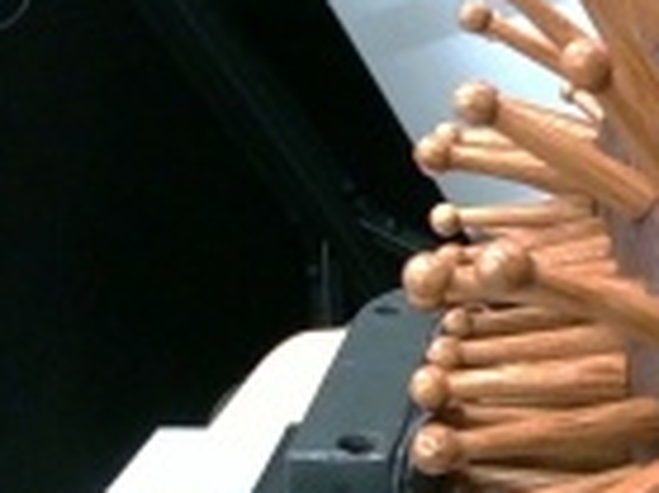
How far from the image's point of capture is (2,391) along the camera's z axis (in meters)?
1.418

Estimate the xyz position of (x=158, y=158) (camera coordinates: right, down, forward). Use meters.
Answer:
(-0.226, -0.120, 1.532)

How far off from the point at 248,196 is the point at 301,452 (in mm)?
1525

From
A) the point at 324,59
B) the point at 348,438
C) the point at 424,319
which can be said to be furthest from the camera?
the point at 324,59

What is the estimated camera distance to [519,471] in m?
0.086

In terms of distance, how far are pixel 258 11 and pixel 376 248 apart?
0.376 m

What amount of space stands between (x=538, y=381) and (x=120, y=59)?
1465mm

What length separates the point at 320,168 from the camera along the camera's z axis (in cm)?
152.1

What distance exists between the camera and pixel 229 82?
1.454 m

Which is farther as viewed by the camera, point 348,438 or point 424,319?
point 424,319

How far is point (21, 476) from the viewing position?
1.432 meters

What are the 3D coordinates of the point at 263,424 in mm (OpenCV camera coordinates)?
(-34, 98, 581)

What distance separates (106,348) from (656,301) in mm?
1465

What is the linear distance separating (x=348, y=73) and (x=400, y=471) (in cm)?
136.5

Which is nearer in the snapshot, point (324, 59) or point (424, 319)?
point (424, 319)

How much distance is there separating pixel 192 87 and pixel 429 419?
1.497 meters

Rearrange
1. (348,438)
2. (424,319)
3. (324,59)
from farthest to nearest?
(324,59), (424,319), (348,438)

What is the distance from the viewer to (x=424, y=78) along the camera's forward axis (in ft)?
5.566

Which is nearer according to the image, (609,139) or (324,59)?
(609,139)

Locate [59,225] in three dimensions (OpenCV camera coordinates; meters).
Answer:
(-0.341, -0.025, 1.465)

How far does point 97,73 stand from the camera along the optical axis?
1.490 meters

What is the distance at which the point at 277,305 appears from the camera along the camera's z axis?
1642 millimetres

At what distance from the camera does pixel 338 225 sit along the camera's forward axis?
1.529 m
